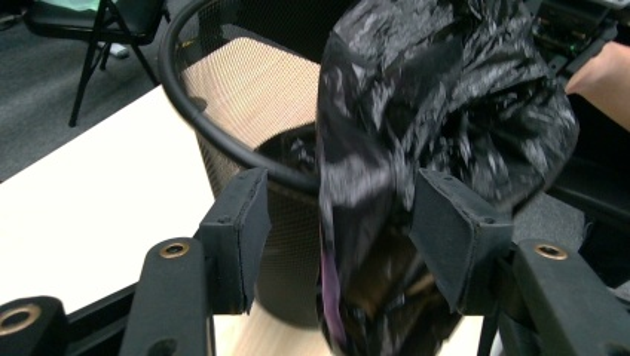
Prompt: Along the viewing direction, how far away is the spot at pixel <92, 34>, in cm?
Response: 109.2

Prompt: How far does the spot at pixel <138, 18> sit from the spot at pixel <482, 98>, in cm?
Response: 135.4

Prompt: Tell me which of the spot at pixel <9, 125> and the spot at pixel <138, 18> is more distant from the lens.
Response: spot at pixel <9, 125>

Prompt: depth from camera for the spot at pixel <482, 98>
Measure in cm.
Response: 16.8

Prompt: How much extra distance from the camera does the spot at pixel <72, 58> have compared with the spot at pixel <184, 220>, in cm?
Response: 128.9

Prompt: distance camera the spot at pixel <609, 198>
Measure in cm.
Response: 41.9

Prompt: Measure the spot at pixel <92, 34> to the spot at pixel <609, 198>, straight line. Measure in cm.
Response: 142.6

